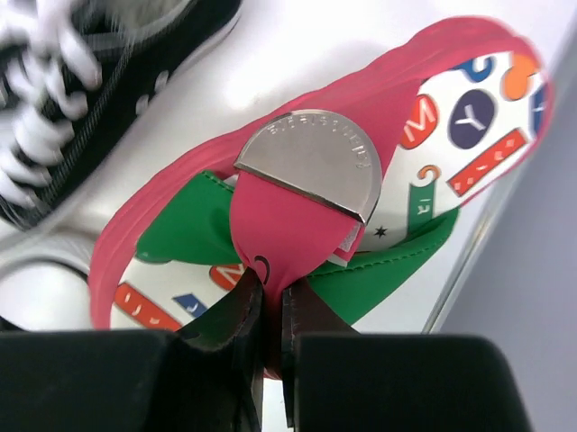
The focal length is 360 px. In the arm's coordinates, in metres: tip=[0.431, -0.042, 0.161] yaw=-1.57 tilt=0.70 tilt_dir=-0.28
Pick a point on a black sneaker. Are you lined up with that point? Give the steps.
Black sneaker: at (114, 49)
Going straight down, the gripper lands at: (244, 209)
Offset right in the picture ≈ -0.067 m
Offset up in the picture ≈ 0.094 m
Picture right, in the arm's axes = (cos(yaw), sin(yaw)) = (cos(-1.57), sin(-1.57)) = (0.001, -1.000)
Picture up, in the arm's axes = (-sin(yaw), cos(yaw)) = (1.000, 0.001)
Move = offset right × picture right + offset up × picture up = -0.067 × (0.001, -1.000) + 0.094 × (1.000, 0.001) = (0.094, 0.067) m
Goal = tip + move = (0.431, -0.042) + (0.094, 0.067) = (0.525, 0.025) m
Length of the move = √(0.094² + 0.067²) = 0.115 m
Lined up (within 0.02 m)? 0.115 ≥ 0.02, so no
